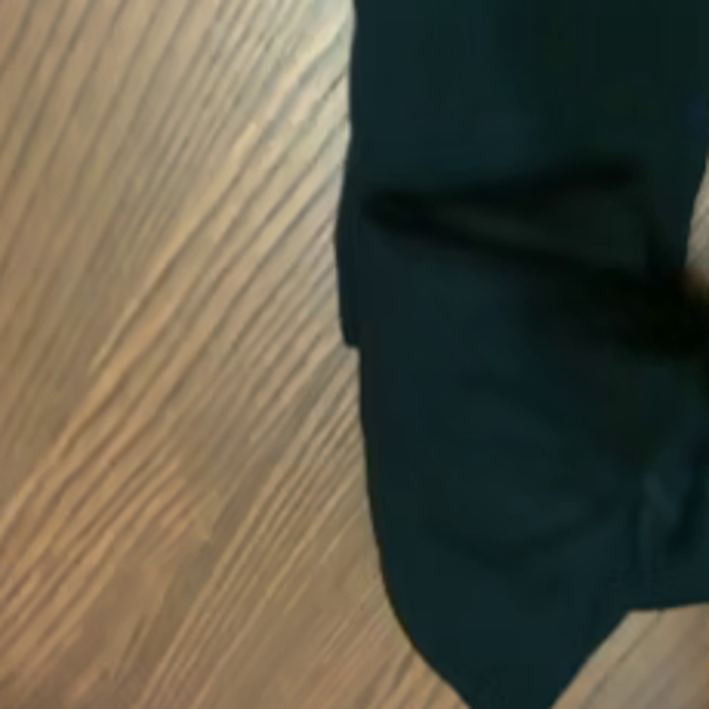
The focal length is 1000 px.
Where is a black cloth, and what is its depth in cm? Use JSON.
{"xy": [571, 396], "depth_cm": 33.6}
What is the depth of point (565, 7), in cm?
31.5
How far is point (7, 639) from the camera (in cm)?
43.2
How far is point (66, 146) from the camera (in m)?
0.36
